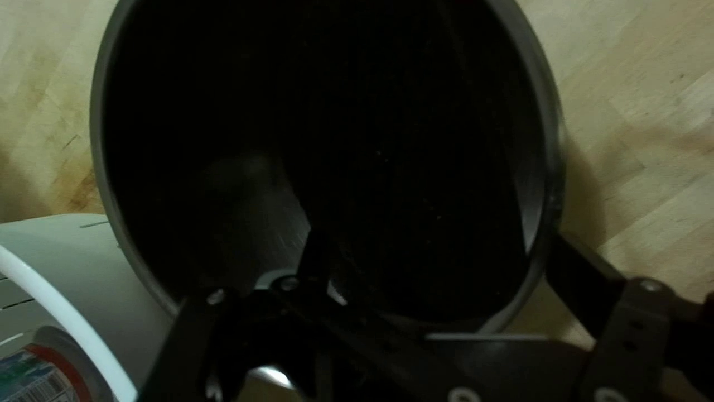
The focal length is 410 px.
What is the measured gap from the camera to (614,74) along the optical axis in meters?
0.233

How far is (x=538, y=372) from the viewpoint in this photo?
0.281 feet

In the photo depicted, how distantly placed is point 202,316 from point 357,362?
0.136 ft

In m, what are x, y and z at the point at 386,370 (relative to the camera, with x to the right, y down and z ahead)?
(0.005, 0.032, 0.077)

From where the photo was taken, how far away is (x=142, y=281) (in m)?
0.214

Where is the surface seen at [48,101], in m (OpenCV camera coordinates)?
(-0.267, -0.087, 0.351)

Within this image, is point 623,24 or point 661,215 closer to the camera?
point 623,24

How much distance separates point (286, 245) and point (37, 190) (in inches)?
11.16

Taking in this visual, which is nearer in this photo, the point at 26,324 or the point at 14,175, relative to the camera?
the point at 26,324

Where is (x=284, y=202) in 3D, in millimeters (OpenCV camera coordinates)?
(-49, 0, 263)

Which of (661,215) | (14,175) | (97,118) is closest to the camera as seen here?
(97,118)

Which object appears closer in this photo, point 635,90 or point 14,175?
point 635,90

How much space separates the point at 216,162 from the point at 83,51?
185 millimetres

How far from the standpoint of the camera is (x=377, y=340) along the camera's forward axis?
0.086m

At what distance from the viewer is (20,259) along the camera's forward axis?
0.181 metres

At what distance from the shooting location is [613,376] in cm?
7.4

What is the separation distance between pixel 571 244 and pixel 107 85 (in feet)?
0.688

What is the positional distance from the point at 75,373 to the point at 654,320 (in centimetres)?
28.7

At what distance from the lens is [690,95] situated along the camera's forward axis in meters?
0.226

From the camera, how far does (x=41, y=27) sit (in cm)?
33.2

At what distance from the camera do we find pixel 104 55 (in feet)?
0.610

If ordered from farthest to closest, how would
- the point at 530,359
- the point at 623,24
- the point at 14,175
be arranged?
the point at 14,175 > the point at 623,24 > the point at 530,359

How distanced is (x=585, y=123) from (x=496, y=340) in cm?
19.7
